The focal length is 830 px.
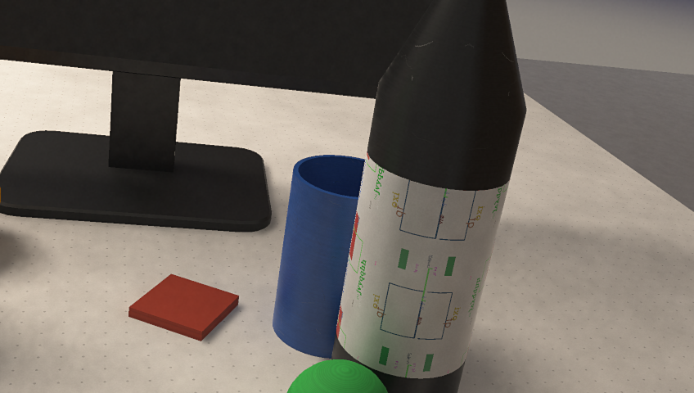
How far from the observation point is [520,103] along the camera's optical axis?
1.335 ft

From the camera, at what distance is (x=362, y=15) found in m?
0.687

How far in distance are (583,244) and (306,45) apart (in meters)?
0.303

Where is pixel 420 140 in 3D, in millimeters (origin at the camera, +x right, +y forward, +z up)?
(35, 397, 27)

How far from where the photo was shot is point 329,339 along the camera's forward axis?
0.515 m

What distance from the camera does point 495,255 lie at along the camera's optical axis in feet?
2.282

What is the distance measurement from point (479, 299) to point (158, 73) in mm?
359

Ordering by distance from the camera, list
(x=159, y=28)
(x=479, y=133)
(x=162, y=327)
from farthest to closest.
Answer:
(x=159, y=28) → (x=162, y=327) → (x=479, y=133)

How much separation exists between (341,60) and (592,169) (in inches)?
15.13

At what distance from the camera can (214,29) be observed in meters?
0.674

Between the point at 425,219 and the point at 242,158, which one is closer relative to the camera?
the point at 425,219

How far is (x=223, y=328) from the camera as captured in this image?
0.533m

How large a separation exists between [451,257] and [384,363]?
7.1cm

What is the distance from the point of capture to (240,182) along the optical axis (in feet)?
2.399

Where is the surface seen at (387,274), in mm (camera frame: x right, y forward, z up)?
(21, 426, -40)

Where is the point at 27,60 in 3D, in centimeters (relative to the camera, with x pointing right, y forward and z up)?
(-25.4, 66.2, 10.8)

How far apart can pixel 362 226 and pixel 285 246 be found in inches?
3.76

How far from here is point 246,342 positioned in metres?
0.523

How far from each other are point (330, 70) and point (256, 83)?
2.48 inches

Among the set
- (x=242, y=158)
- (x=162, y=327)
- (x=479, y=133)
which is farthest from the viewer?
(x=242, y=158)

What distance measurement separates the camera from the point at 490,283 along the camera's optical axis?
0.648 metres

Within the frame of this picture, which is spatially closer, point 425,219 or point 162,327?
point 425,219
